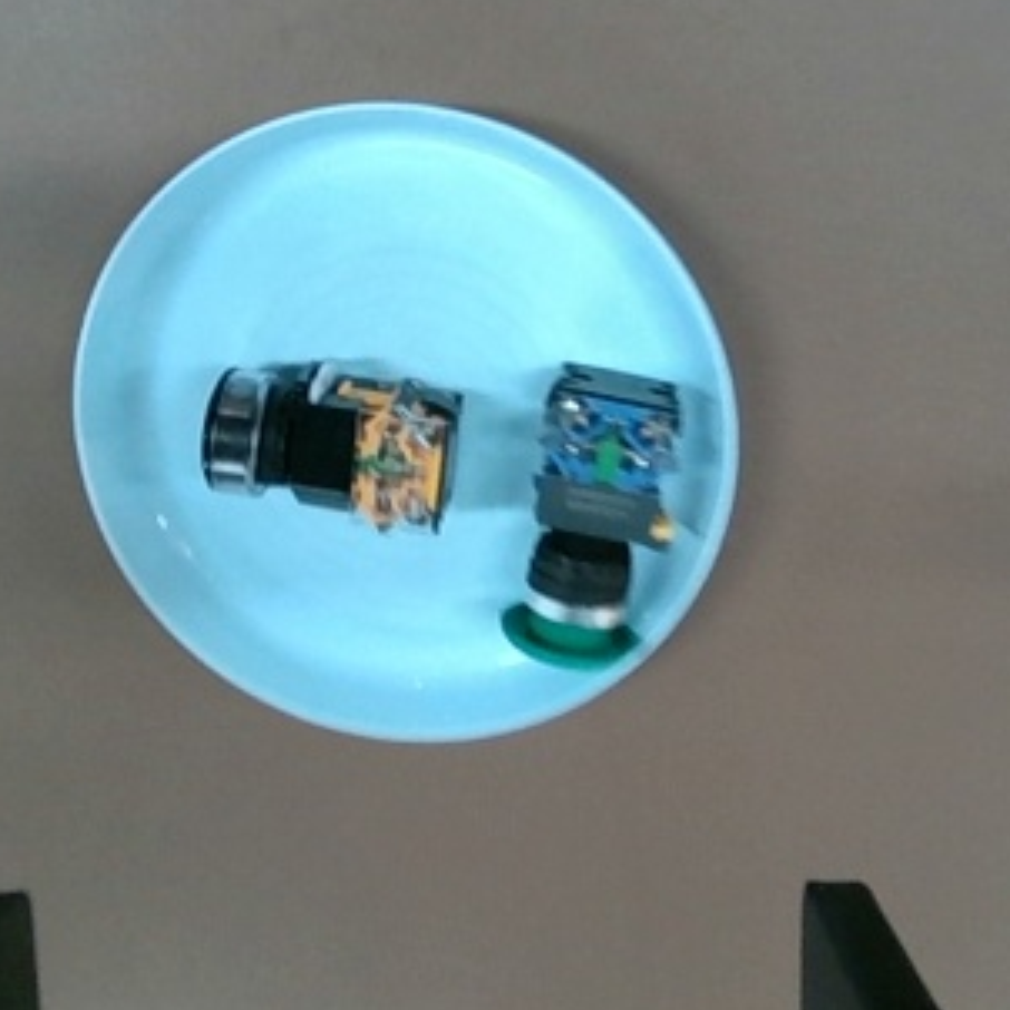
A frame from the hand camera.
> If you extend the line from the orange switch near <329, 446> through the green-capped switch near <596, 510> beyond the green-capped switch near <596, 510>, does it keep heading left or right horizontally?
right
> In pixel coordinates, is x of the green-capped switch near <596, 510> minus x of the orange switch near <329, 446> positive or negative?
positive
